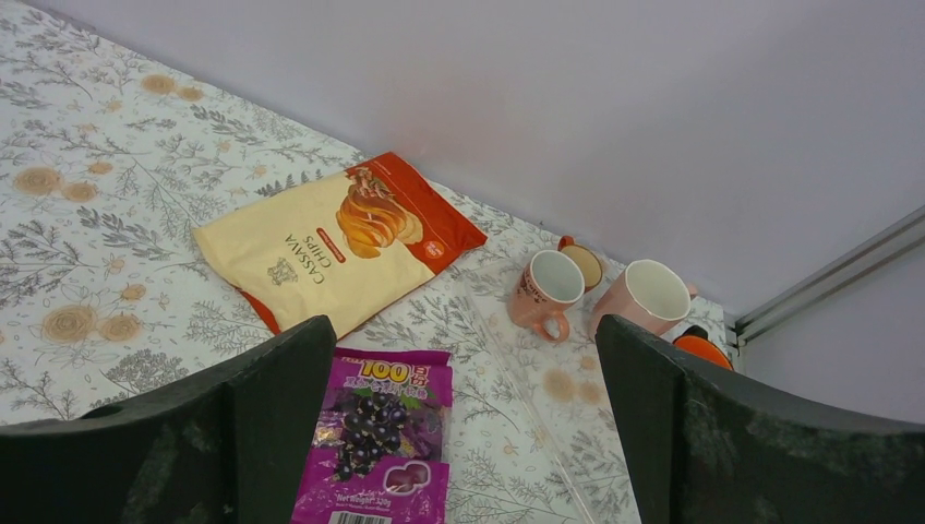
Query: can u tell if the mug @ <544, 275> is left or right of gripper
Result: right
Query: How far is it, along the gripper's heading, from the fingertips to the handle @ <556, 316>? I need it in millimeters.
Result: 209 millimeters
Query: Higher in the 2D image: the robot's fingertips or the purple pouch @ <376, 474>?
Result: the robot's fingertips
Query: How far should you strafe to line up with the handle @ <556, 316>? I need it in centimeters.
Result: right by 9.9 centimeters
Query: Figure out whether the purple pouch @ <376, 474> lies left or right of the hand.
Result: left
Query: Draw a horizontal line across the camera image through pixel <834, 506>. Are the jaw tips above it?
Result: yes
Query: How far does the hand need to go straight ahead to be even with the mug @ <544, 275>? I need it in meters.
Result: 0.267 meters
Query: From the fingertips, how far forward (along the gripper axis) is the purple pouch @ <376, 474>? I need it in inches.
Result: 1.2 inches
